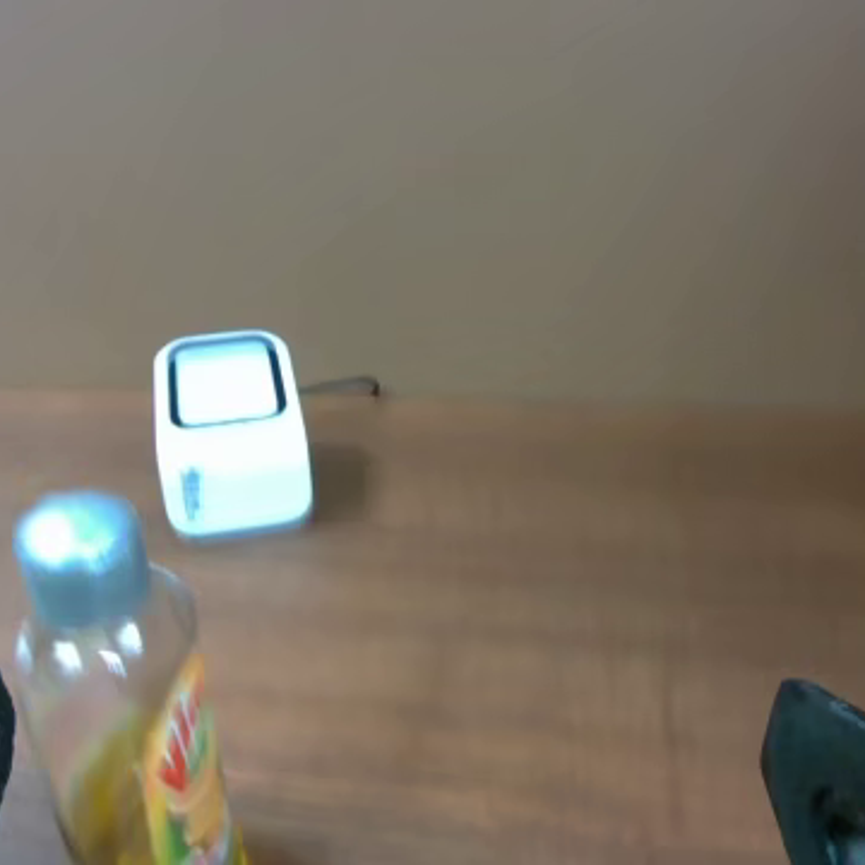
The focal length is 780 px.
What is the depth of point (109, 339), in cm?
66.8
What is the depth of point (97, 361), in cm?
68.0
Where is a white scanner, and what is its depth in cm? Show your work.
Position in the image: (234, 452)
Edges: (157, 443), (303, 425)
Apparent span = sqrt((303 - 157)**2 + (443 - 425)**2) = 147 px
Real span ~ 8.7 cm
Distance from the camera = focal length * real span / apparent span = 780 * 8.7 / 147 = 46.2 cm
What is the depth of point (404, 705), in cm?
35.4
